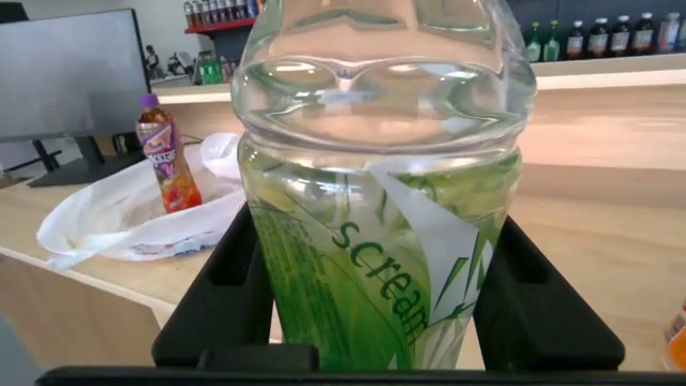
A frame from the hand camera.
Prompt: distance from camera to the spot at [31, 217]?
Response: approximately 29.4 in

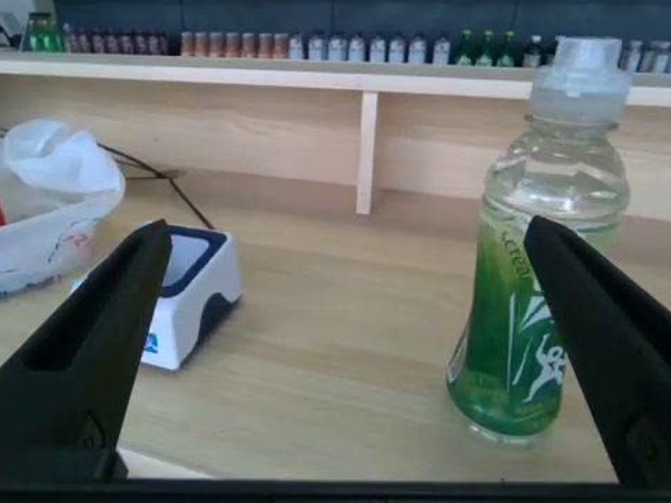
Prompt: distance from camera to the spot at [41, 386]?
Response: approximately 2.7 in

